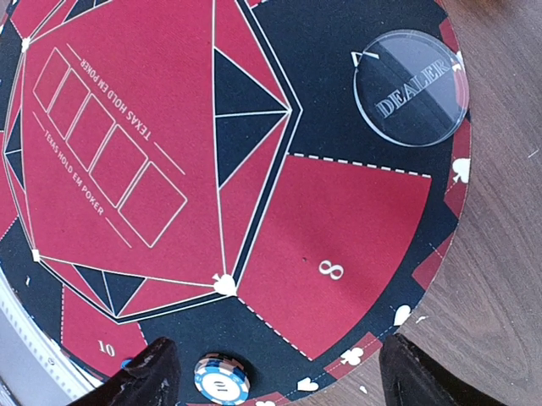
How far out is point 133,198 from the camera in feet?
0.563

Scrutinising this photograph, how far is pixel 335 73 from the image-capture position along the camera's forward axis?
13.7 cm

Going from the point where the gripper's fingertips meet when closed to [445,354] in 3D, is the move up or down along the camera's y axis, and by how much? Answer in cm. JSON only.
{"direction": "down", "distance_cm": 5.0}

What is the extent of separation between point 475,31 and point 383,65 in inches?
2.71

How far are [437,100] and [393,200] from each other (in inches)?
2.25

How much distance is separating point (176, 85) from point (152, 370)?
146 millimetres

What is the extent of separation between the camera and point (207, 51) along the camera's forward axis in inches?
5.79

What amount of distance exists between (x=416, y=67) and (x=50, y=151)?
0.858 feet

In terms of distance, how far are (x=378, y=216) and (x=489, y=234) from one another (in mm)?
74

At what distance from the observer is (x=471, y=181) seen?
5.31 inches

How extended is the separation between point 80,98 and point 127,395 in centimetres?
19.7

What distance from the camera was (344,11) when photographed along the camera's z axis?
13.0 cm

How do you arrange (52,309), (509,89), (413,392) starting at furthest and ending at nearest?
(52,309), (509,89), (413,392)

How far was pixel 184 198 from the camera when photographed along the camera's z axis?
0.539ft

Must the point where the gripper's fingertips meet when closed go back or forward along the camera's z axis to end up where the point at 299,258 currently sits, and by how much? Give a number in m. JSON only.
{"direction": "forward", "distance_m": 0.065}

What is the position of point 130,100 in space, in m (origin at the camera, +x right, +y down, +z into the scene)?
(-0.092, -0.064, 0.161)

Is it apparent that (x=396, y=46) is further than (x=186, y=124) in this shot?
No

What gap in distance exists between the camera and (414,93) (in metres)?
0.125

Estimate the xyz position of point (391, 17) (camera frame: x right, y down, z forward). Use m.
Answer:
(0.063, -0.099, 0.125)

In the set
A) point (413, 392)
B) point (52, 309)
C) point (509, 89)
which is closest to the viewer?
point (413, 392)

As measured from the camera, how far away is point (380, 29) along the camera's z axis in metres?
0.128

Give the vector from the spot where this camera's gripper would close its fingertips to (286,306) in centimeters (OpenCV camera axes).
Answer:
(0.5, 0.8, 7.2)

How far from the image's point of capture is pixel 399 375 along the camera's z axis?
76 mm

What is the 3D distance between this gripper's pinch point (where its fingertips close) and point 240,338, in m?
0.093

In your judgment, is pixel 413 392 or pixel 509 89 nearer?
pixel 413 392

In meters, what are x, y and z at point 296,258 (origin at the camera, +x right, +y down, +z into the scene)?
(0.012, 0.032, 0.158)

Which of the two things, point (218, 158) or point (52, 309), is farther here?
point (52, 309)
